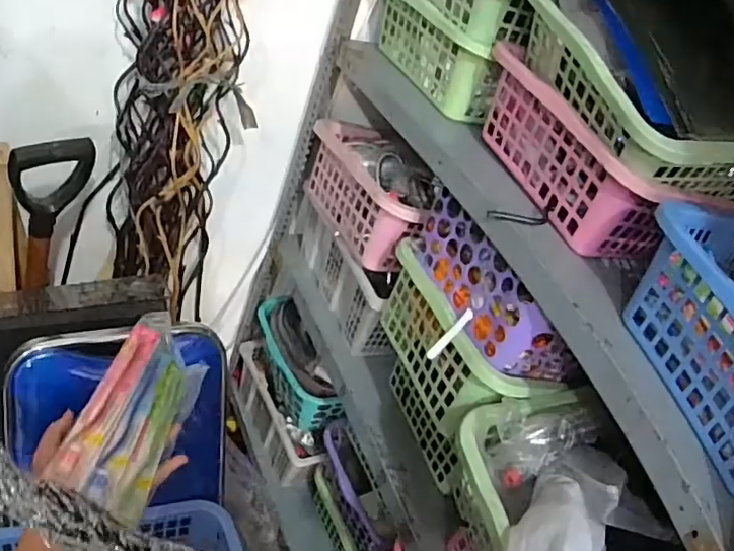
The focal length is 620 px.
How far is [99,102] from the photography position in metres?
0.942

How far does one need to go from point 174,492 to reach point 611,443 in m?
0.682

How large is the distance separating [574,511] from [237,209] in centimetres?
91.8

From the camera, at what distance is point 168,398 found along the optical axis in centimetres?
55.7

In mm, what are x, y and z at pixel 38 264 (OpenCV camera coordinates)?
(-527, -24, 906)

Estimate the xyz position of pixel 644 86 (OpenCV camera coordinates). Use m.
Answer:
(0.315, -0.202, 0.608)

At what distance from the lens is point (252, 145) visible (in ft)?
3.965

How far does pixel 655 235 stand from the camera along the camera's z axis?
2.460 ft

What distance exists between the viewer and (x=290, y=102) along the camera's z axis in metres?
1.141

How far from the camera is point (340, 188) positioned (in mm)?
1057

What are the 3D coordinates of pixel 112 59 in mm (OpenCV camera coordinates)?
(-391, -362, 909)

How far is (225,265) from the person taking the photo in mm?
1340

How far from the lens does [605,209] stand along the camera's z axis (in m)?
0.697

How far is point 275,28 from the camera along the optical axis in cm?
102.5
